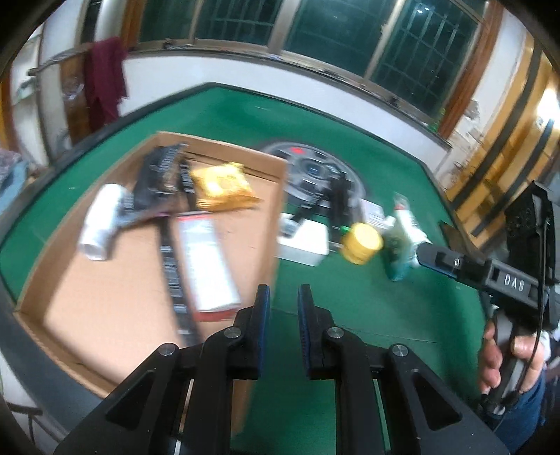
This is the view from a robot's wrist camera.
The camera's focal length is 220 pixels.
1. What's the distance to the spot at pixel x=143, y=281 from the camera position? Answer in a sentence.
The spot at pixel x=143, y=281 lies at roughly 15.7 cm from the camera.
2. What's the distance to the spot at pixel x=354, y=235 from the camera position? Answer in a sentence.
The spot at pixel x=354, y=235 lies at roughly 23.0 cm from the camera.
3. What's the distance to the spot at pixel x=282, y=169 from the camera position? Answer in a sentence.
The spot at pixel x=282, y=169 lies at roughly 27.1 cm from the camera.
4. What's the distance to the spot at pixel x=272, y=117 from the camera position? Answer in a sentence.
The spot at pixel x=272, y=117 lies at roughly 48.0 cm from the camera.
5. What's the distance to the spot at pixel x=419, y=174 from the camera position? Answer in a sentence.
The spot at pixel x=419, y=174 lies at roughly 56.6 cm from the camera.
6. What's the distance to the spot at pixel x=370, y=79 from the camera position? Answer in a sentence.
The spot at pixel x=370, y=79 lies at roughly 101.9 cm from the camera.
